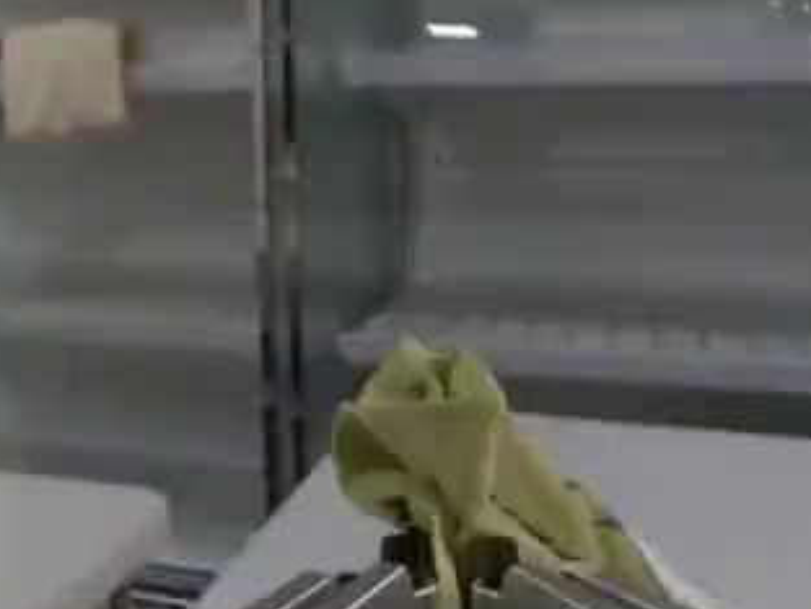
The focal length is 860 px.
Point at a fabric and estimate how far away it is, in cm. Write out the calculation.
Position in the image: (63, 55)
Edges: (60, 22), (67, 133)
Span in pixels = √((67 − 60)² + (133 − 22)²) = 111 px
Real span ≈ 15.0 cm
Depth = focal length × real span / span in pixels = 860 × 15.0 / 111 = 116.2 cm
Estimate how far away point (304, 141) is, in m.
1.03
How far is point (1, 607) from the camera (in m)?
0.40
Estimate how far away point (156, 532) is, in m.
0.49
